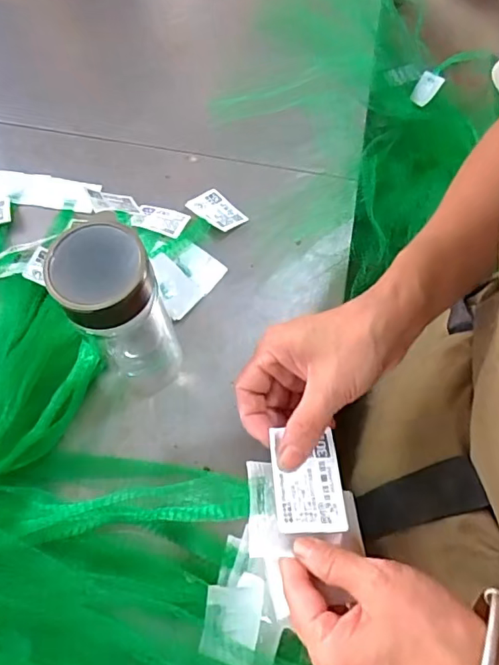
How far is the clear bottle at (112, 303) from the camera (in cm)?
40.5
